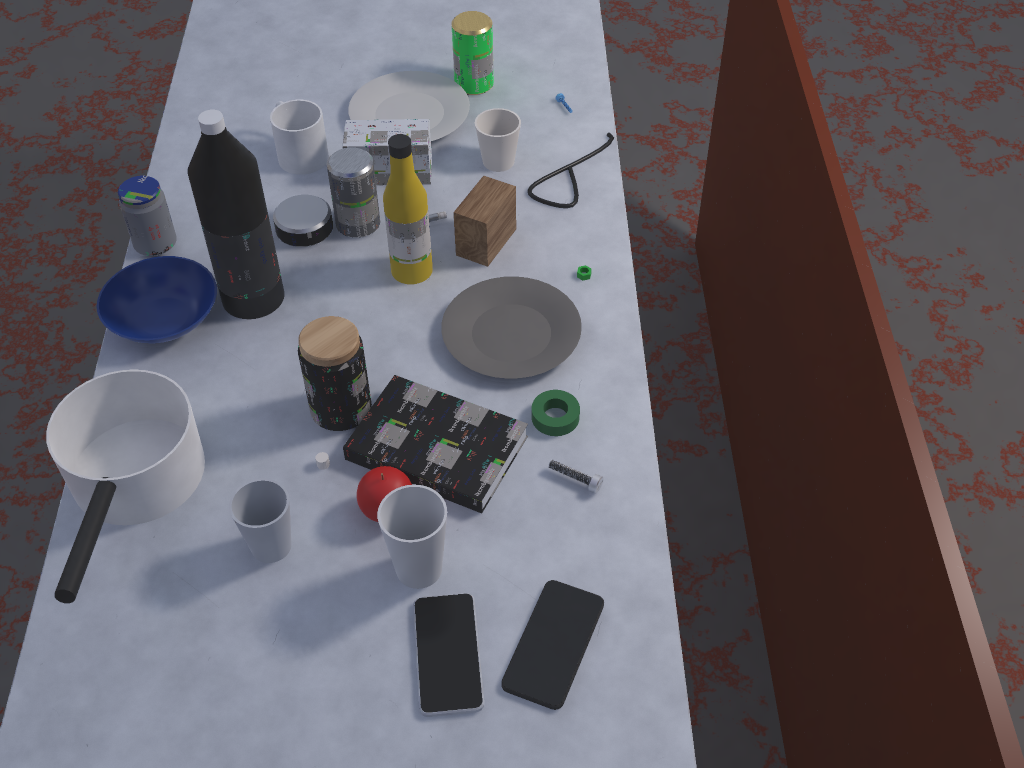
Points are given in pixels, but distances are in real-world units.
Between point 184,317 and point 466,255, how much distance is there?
40.7 cm

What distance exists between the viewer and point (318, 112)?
1.89 meters

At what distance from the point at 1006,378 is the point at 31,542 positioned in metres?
2.03

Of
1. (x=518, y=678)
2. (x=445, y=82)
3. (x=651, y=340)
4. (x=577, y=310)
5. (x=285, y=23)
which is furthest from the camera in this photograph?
(x=651, y=340)

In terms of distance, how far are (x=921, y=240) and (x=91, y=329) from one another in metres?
1.93

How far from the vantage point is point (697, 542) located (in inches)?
92.68

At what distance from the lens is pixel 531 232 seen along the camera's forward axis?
181.5 centimetres

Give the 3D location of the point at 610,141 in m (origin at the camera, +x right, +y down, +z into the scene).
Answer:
(0.156, -0.385, 1.944)

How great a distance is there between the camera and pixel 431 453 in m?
1.51

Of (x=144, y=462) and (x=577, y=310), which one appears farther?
(x=577, y=310)

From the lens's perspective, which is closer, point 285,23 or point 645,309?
point 285,23

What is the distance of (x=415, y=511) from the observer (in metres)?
1.40

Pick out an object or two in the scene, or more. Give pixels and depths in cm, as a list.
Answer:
- jar (334, 373): 148.1 cm

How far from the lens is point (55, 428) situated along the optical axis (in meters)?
1.48

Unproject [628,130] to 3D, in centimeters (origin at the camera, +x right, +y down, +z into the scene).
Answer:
(30.3, -65.9, 318.5)

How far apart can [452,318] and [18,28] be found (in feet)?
8.04

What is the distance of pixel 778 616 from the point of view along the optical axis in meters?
2.10

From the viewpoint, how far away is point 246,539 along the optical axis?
1406 mm
